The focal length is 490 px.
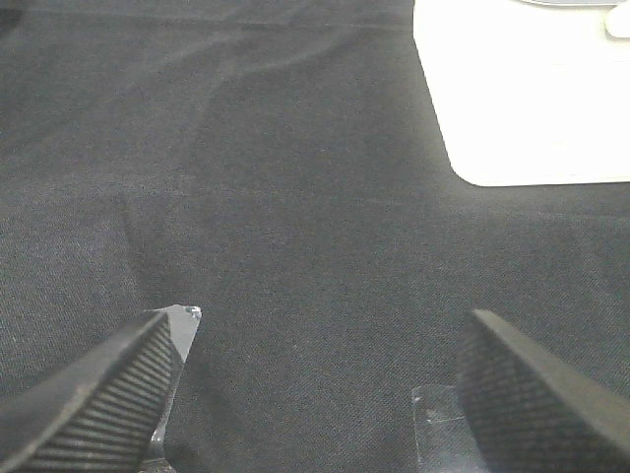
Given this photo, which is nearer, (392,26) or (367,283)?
(367,283)

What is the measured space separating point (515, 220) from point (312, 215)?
18.6 centimetres

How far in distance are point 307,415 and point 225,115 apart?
342 mm

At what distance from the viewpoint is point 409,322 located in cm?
38.9

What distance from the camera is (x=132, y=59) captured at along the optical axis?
0.625 meters

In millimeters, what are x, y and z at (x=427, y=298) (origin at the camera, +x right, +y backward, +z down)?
(92, -403, 64)

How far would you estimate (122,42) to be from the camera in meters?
0.650

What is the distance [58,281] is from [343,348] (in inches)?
9.60

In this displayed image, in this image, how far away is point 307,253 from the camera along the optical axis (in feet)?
1.420

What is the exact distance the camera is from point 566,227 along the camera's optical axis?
449 mm

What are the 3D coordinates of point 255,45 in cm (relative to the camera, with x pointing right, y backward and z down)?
(-7.8, -64.5, -22.6)

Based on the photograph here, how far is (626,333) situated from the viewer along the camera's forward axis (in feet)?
1.252

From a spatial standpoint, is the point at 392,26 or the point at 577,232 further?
the point at 392,26

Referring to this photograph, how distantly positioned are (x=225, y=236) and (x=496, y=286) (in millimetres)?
237

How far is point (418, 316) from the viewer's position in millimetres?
392

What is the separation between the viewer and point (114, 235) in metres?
0.447

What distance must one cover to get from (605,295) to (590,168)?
140mm

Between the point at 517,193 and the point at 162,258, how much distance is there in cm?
33.5

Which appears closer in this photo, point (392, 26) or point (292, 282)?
point (292, 282)

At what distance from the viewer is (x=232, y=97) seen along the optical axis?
0.576 meters

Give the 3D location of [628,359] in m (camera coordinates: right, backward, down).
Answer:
(0.232, -0.368, 0.103)
